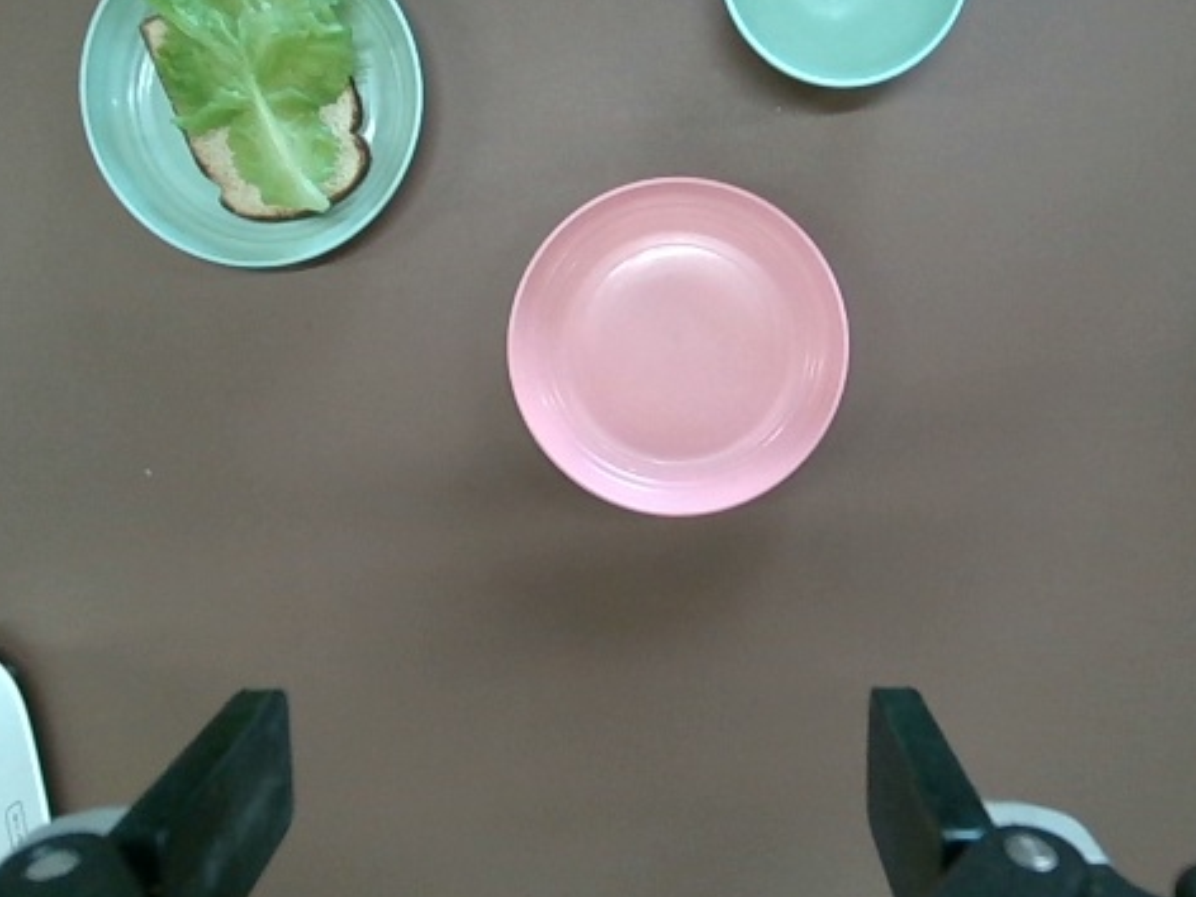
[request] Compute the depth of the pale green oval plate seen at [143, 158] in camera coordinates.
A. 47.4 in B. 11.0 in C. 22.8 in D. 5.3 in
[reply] C.
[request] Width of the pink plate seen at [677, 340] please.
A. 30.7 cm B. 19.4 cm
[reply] B.
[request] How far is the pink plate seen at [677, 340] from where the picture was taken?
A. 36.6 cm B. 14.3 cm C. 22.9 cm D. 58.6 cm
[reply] D.
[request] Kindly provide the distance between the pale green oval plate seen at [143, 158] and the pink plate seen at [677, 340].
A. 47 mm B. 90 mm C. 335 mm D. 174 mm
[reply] C.
